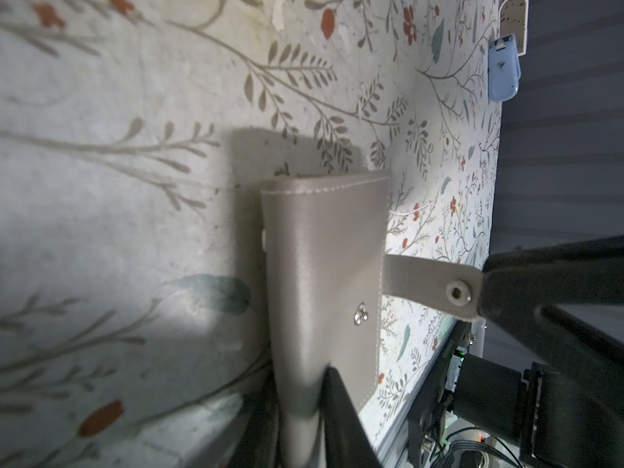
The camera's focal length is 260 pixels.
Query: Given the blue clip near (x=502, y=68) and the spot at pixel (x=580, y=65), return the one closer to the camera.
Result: the blue clip near (x=502, y=68)
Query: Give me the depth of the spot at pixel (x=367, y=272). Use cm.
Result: 10.4 centimetres
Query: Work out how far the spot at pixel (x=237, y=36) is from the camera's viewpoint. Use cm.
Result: 7.1 centimetres
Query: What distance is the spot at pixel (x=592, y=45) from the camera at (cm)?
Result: 38.7 centimetres
